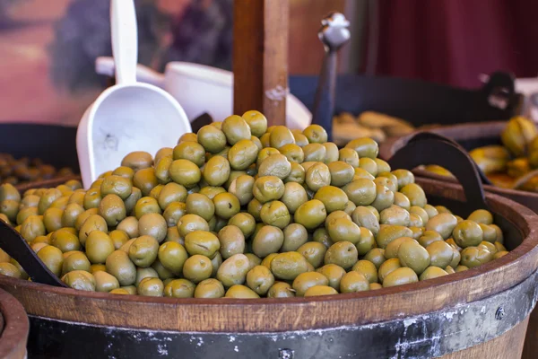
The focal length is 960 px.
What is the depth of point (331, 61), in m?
1.021
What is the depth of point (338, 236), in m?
0.707
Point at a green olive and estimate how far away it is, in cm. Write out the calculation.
Position in the image: (400, 277)
Edges: (383, 281), (416, 274)
Size in the image = √((416 − 383)² + (281 − 274)²) = 34 px
Physical size ≈ 2.4 cm
Depth = focal length × physical size ÷ size in the image = 960 × 2.4 ÷ 34 = 67.8 cm
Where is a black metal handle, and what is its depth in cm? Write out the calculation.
Position in the image: (329, 69)
Edges: (328, 139), (335, 13)
Size in the image = √((335 − 328)² + (139 − 13)²) = 126 px
Physical size ≈ 13.3 cm
Depth = focal length × physical size ÷ size in the image = 960 × 13.3 ÷ 126 = 101.3 cm
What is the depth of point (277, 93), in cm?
91.8
